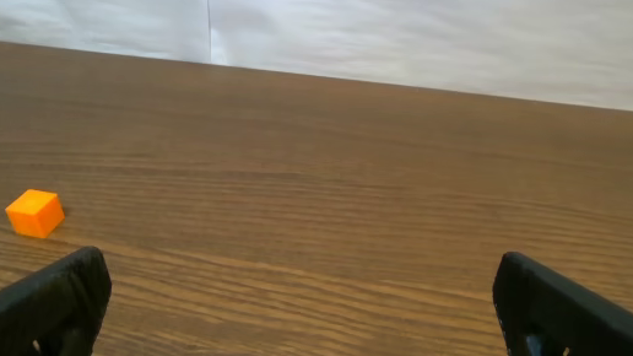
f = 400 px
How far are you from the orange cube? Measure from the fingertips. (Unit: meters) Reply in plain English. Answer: It's 0.295 metres.
